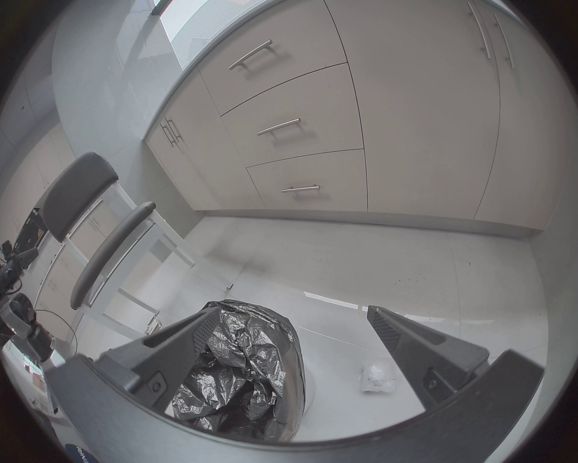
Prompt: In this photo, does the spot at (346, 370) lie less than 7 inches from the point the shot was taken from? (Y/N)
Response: N

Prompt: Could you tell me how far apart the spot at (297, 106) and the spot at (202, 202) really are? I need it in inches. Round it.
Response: 35

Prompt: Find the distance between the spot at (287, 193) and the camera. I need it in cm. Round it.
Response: 61

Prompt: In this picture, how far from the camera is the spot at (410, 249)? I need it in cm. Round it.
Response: 46

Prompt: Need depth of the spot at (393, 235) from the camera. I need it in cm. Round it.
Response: 52

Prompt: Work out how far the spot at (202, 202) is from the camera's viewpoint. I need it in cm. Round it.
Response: 97

